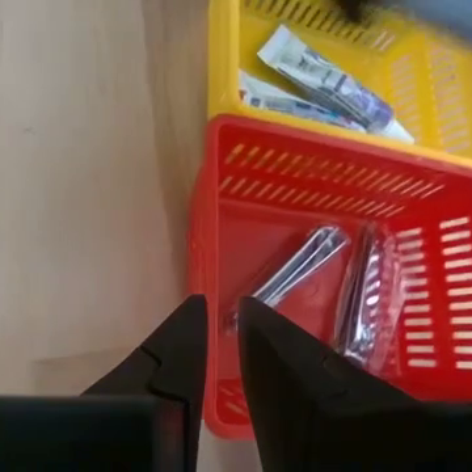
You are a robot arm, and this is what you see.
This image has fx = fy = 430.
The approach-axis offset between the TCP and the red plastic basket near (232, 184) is 100mm.
